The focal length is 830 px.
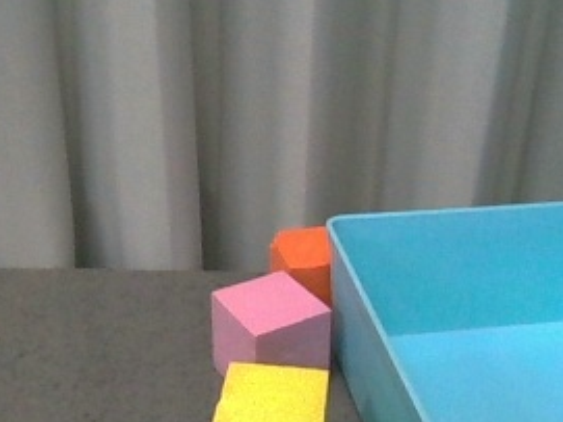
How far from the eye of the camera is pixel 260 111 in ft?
2.282

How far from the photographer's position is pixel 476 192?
696 millimetres

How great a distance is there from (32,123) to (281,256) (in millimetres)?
228

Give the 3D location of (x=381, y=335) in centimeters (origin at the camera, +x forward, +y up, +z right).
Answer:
(44.2, -6.7, 5.3)

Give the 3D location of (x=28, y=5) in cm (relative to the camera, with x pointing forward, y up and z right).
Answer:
(62.5, 15.3, -19.0)

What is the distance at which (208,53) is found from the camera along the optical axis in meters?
0.678

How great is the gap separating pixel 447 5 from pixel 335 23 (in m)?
0.086

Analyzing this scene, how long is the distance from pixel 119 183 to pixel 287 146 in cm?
14.3

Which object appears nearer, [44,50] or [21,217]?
[44,50]

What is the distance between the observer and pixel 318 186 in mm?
707

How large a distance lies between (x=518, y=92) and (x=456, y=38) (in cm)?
8.2

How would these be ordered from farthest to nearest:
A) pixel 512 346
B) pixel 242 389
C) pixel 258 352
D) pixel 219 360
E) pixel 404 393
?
pixel 512 346 > pixel 219 360 > pixel 258 352 > pixel 242 389 > pixel 404 393

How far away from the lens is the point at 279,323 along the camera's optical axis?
1.706ft

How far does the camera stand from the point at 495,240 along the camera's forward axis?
607 mm

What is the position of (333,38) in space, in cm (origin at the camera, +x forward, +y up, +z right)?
(66.1, 13.3, 4.0)

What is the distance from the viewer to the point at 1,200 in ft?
2.242

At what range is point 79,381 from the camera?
1.847ft

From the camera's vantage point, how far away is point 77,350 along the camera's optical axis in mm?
598

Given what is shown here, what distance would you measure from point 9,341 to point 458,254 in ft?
1.109

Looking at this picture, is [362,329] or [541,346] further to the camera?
[541,346]

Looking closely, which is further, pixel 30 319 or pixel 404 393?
pixel 30 319

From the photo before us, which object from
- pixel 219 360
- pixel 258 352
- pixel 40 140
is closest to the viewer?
pixel 258 352

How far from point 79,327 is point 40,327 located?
0.031 meters
